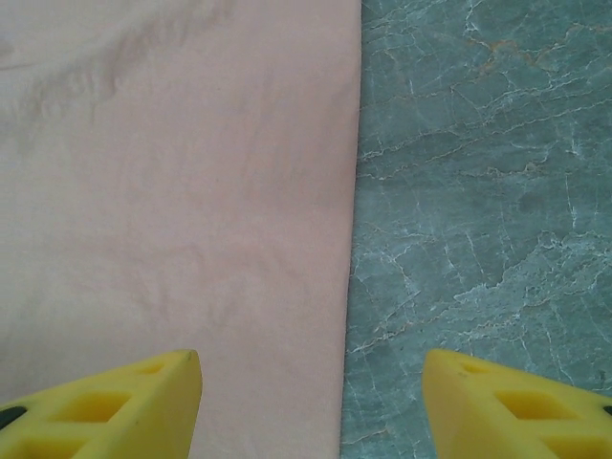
To grasp the cloth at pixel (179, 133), the jaws have to slide left.
Looking through the wrist camera, the vertical separation between the gripper's forward line and the cloth is 1.8 cm up.
